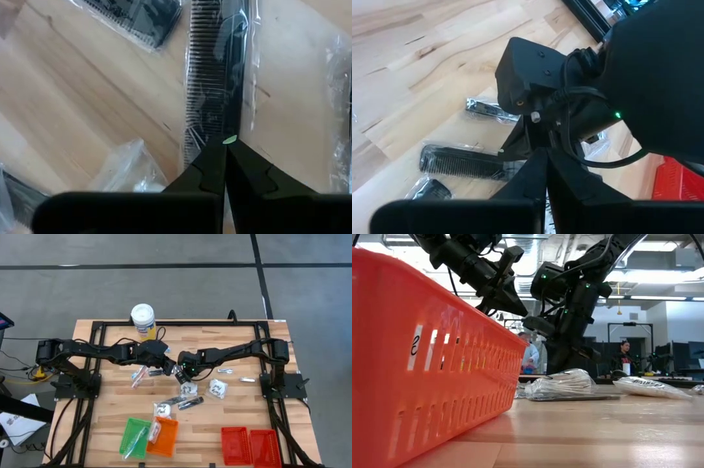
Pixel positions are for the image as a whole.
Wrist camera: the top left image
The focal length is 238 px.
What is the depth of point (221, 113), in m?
0.124
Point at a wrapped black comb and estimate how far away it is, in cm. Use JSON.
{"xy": [217, 66], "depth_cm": 12.3}
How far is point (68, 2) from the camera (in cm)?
14.7
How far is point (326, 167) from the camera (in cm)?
11.3
